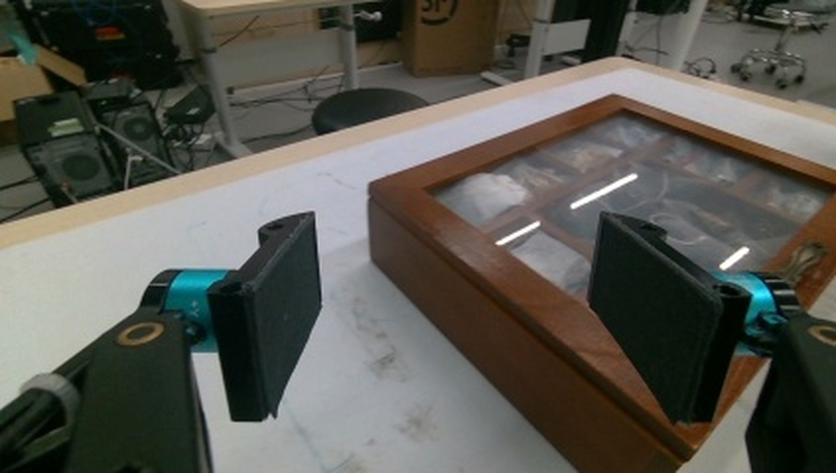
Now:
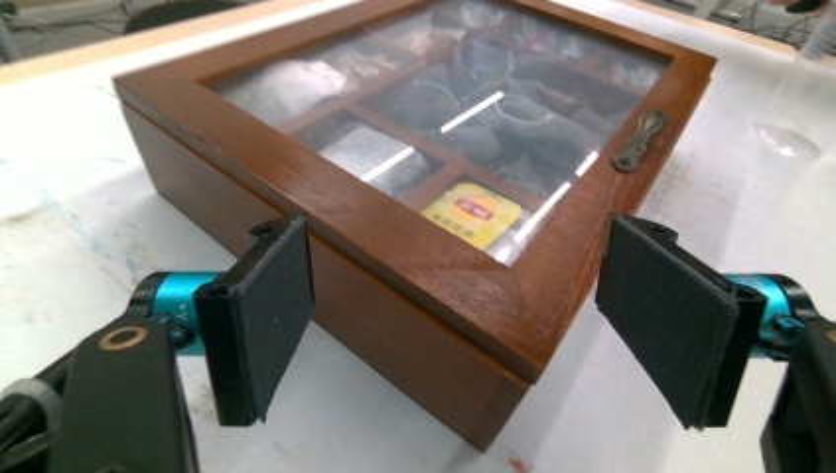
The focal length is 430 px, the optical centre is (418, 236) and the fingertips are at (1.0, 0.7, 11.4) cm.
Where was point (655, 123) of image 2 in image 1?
[812, 256]
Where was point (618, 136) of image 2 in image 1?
[772, 264]
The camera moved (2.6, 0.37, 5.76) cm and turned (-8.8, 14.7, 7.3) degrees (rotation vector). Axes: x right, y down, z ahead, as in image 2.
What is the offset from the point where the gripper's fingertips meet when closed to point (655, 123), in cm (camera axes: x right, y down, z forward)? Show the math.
In image 1: (812, 256)
Lens distortion: small
With the camera's turn undone = (812, 256) rotated by (8.8, -14.7, -7.3) degrees = (644, 156)
Disparity in y = 156 - 123 = 33 px
Pixels from centre = 156 - 236 = -80 px
Depth = (focal length * move down - pixels from centre * move ahead) / disparity = (430 * 0.37 - (-80) * 5.76) / 33 = (159.1 - (-460.8)) / 33 = 619.9 / 33 = 18.8 cm
Right of the camera ≈ 10.5 cm
Down from the camera ≈ -5.0 cm
Offset = (right, down, depth) - fingertips = (10.5, -5.0, 18.8) - (1.0, 0.7, 11.4) = (9.5, -5.7, 7.4) cm
Between the fingers? no
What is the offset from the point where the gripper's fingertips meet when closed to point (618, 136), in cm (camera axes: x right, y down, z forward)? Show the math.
In image 1: (772, 264)
Lens distortion: small
With the camera's turn undone = (772, 264) rotated by (8.8, -14.7, -7.3) degrees = (615, 166)
Disparity in y = 166 - 136 = 30 px
Pixels from centre = 166 - 236 = -70 px
Depth = (focal length * move down - pixels from centre * move ahead) / disparity = (430 * 0.37 - (-70) * 5.76) / 30 = (159.1 - (-403.2)) / 30 = 562.3 / 30 = 18.7 cm
Right of the camera = (x - centre x) * depth / focal length = (618 - 418) * 18.7 / 430 = 8.7 cm
Down from the camera = (y - centre y) * depth / focal length = (136 - 236) * 18.7 / 430 = -4.3 cm
Offset = (right, down, depth) - fingertips = (8.7, -4.3, 18.7) - (1.0, 0.7, 11.4) = (7.7, -5.0, 7.3) cm
Between the fingers? no
